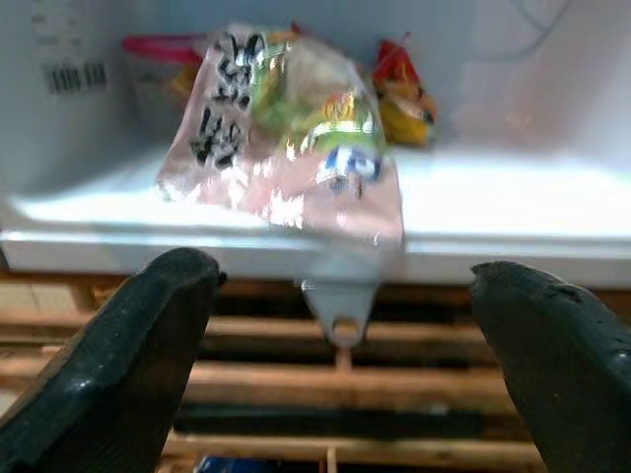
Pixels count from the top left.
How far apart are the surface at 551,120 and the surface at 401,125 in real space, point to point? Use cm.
approx. 13 cm
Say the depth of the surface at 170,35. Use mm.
approx. 326 mm
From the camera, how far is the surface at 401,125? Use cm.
approx. 29 cm
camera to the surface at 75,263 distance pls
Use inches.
approx. 9 in
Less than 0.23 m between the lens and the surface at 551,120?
no
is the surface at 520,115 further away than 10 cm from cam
yes
